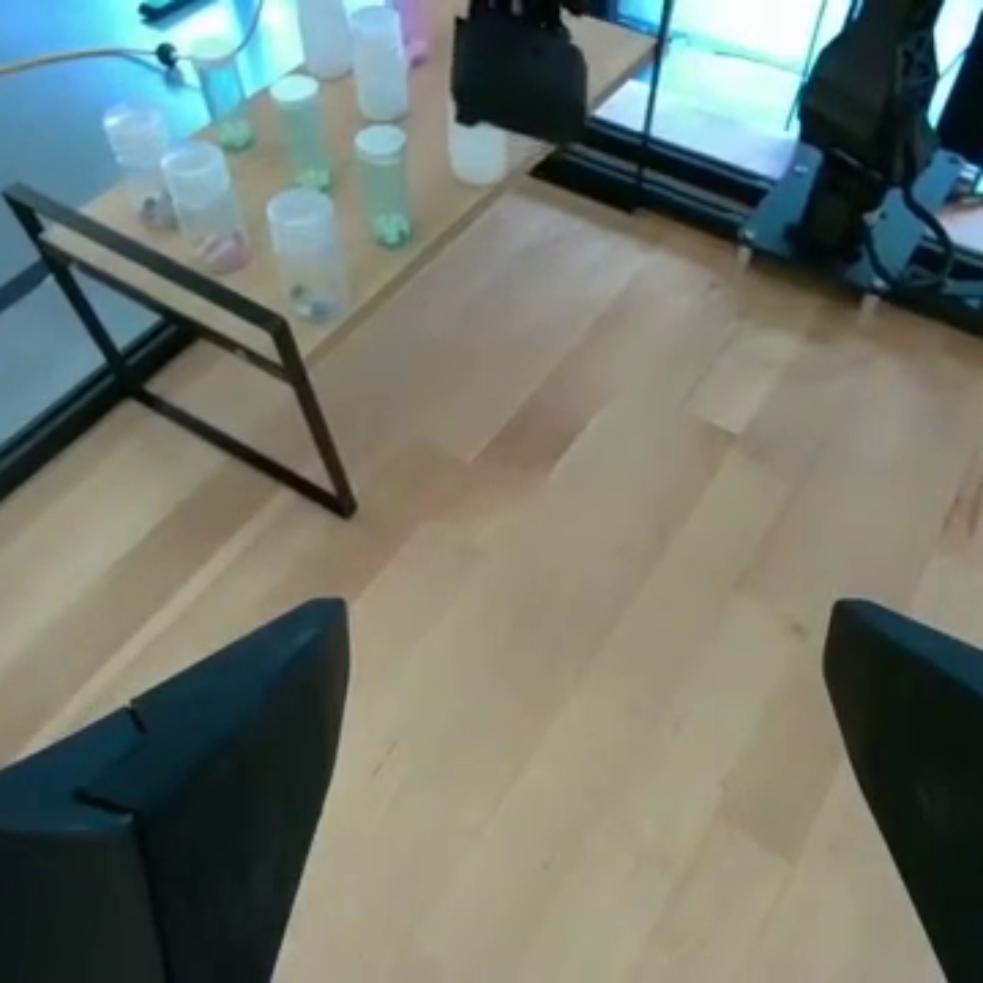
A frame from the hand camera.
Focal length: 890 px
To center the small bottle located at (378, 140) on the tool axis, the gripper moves 7.8 centimetres to the left and 7.5 centimetres up.
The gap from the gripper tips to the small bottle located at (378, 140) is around 41.3 centimetres.
